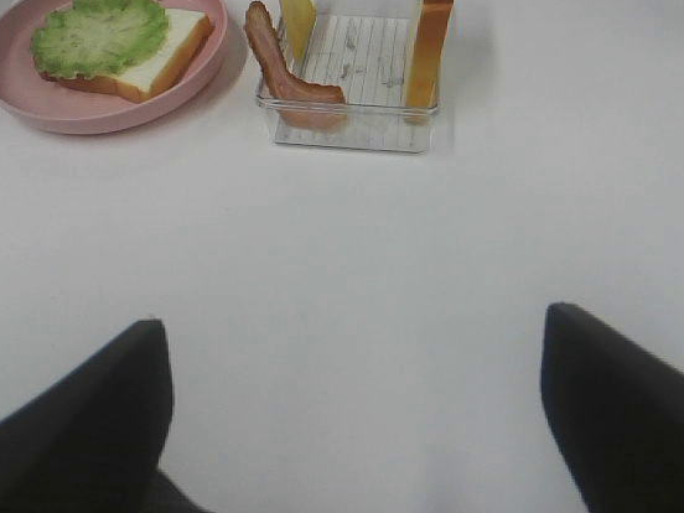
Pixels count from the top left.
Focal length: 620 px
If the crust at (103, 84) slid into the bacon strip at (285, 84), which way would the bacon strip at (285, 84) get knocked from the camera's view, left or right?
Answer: right
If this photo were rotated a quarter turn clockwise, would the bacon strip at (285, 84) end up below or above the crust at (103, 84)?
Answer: below
